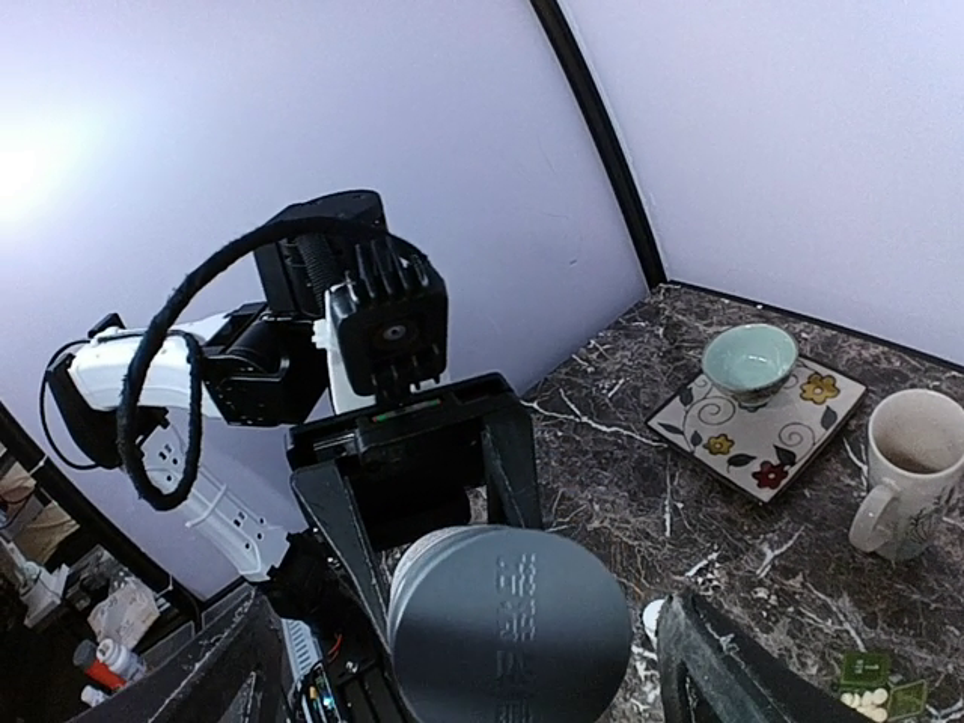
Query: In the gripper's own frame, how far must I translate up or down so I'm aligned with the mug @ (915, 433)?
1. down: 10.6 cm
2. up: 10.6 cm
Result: 1.
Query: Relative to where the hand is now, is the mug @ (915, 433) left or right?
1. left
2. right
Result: 2.
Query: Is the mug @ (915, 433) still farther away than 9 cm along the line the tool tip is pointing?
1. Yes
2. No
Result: 1.
